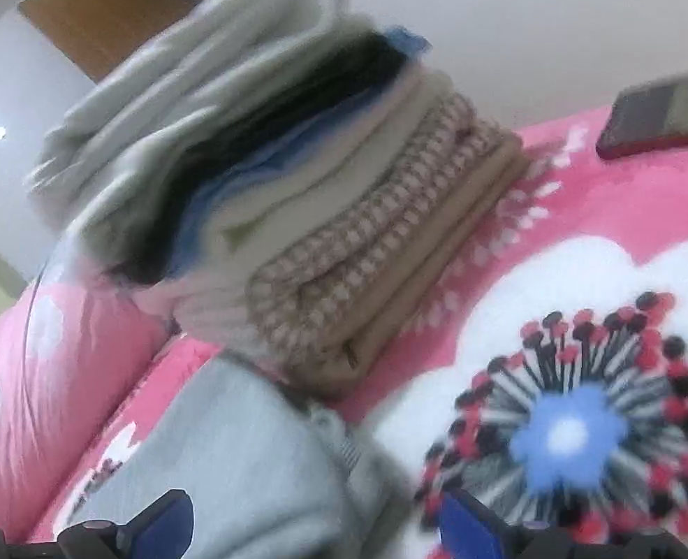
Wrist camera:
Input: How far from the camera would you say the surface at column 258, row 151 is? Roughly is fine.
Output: 11 inches.
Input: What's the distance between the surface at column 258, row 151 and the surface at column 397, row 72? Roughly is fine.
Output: 4 inches.
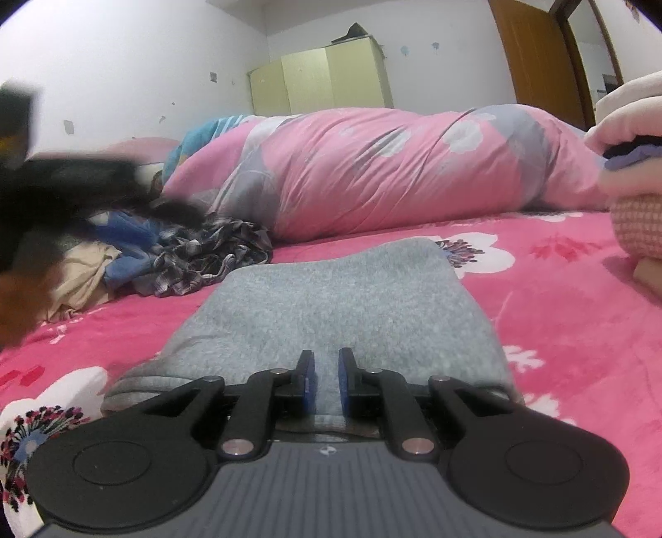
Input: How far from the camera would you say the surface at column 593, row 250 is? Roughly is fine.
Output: 13 inches.
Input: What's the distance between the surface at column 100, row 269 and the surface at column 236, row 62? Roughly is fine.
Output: 89 inches.
